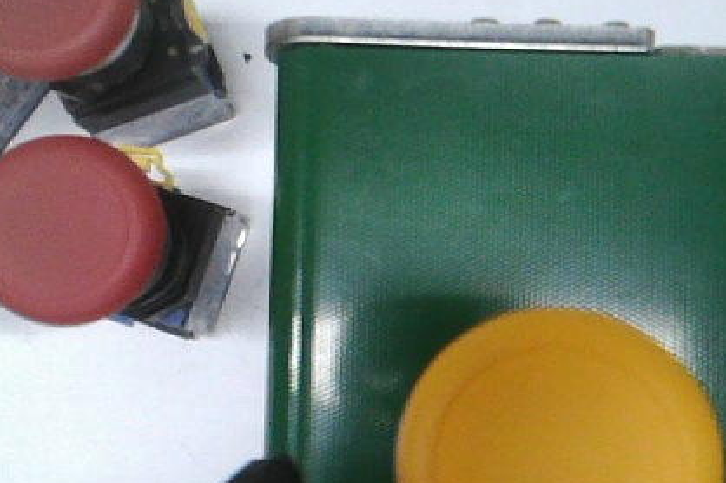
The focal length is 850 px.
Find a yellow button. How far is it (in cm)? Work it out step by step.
Pixel: (561, 466)
Opposite edges: (396, 471), (723, 471)
Span in pixels = 723 - 396 = 327 px
Physical span ≈ 3.9 cm
Depth = focal length · physical span / span in pixels = 850 · 3.9 / 327 = 10.1 cm
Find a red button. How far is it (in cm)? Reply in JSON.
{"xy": [66, 230], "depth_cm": 16.6}
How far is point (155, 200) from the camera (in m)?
0.17
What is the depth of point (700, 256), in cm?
17.6
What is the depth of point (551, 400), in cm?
10.2
